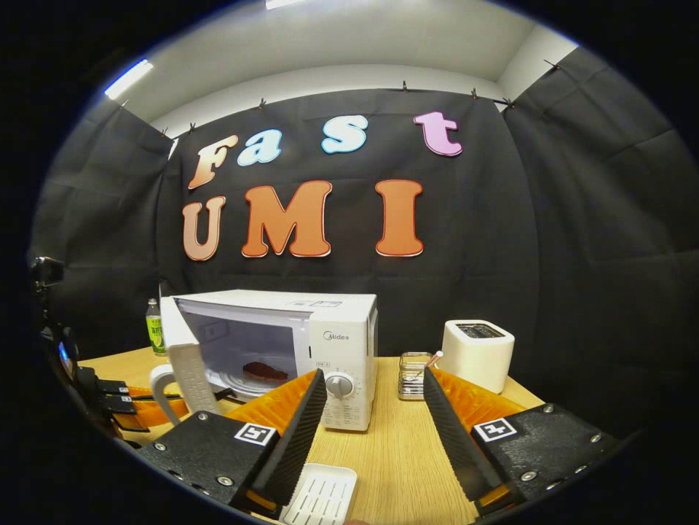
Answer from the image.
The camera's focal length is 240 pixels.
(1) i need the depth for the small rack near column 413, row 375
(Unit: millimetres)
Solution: The small rack near column 413, row 375 appears at a camera distance of 425 mm.
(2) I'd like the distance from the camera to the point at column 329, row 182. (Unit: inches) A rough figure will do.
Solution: The range from the camera to the point at column 329, row 182 is 31 in.
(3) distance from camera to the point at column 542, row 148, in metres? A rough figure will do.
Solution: From the lens, the point at column 542, row 148 is about 0.59 m away.
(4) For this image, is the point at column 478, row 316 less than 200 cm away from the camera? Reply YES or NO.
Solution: YES
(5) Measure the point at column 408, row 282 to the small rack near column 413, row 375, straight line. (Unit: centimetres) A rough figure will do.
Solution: Straight-line distance, the point at column 408, row 282 to the small rack near column 413, row 375: 37 cm.
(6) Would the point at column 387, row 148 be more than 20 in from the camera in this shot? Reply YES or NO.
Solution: YES
